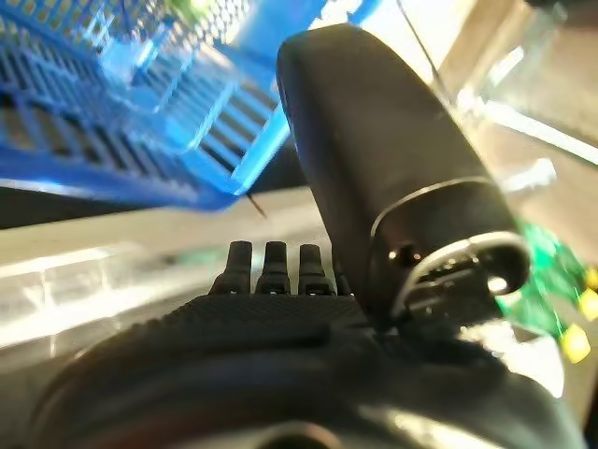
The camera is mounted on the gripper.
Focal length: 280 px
Q1. Where along the depth axis is point <472, 124>, counting from the camera in mm?
A1. 1200

Q2. How far apart are point <448, 87> and point <472, 124> in real space, point to point in mm?
A2. 237

Q3. What's the camera's distance to point <454, 102> in mm?
A3. 1100

Q4. What's the depth of point <448, 87> in this frame in mm?
A4. 1070

